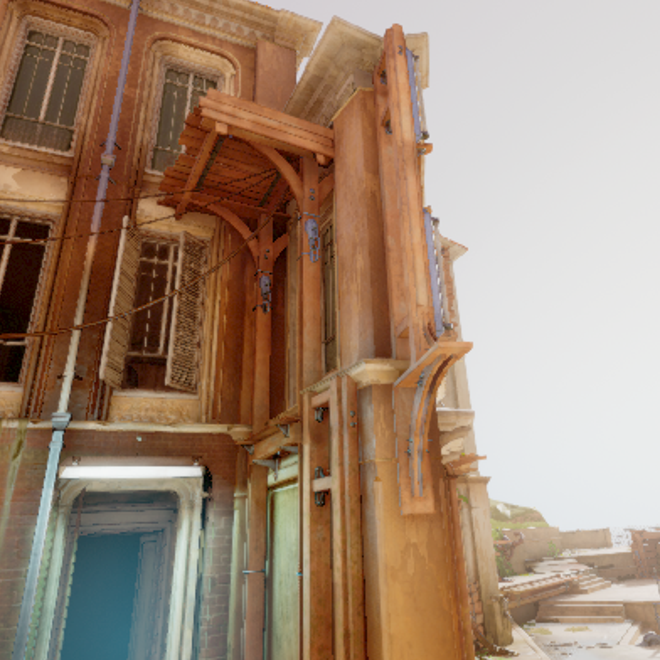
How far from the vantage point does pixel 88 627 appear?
13.5 metres

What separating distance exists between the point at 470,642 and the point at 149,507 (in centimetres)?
600

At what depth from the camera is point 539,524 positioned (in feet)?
91.8

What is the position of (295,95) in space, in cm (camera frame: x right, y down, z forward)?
(-48, -344, 776)

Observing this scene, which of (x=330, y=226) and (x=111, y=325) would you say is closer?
(x=111, y=325)

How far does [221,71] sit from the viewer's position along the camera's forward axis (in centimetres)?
1074

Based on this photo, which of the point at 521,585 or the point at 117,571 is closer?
the point at 117,571

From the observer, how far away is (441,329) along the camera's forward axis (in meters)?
5.03

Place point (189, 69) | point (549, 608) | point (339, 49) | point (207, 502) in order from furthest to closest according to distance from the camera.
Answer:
point (549, 608)
point (189, 69)
point (207, 502)
point (339, 49)

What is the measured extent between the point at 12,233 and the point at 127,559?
29.9 ft

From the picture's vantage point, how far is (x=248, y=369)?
328 inches

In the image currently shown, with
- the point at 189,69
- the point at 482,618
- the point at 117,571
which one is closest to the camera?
the point at 189,69

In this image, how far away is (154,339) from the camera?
1566cm

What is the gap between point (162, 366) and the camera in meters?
16.2

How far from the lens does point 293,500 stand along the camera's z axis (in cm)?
702

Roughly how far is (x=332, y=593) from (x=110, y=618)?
34.7 ft

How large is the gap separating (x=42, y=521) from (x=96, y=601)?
823 cm

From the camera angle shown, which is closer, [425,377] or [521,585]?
[425,377]

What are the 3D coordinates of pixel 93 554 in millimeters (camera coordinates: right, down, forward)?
(-5608, 5366, 13991)

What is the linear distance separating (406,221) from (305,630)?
405 centimetres

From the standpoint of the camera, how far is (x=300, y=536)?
5920mm

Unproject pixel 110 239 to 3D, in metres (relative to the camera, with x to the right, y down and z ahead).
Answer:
(-3.30, -1.40, 8.52)

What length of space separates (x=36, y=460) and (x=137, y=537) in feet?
26.9
